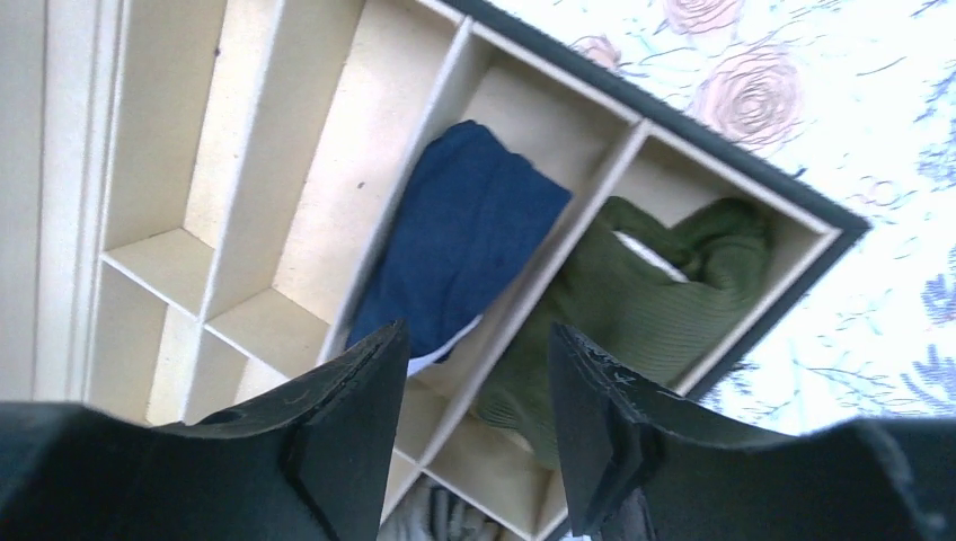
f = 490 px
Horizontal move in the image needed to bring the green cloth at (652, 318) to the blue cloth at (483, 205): left.
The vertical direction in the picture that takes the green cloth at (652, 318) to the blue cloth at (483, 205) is up.
